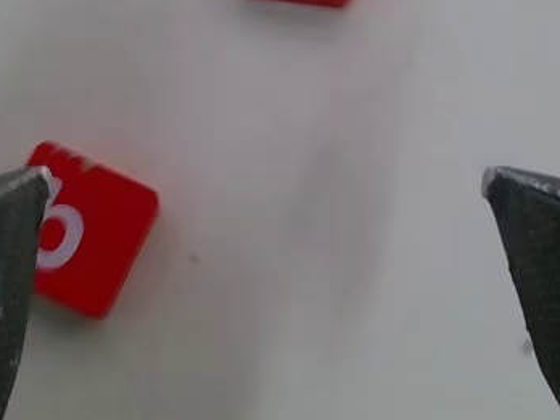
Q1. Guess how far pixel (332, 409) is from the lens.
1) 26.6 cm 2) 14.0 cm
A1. 2)

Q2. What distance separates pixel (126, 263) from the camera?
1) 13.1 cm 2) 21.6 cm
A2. 1)

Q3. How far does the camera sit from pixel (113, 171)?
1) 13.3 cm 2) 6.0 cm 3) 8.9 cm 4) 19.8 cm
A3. 1)

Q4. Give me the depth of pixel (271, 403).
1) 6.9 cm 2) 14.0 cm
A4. 2)

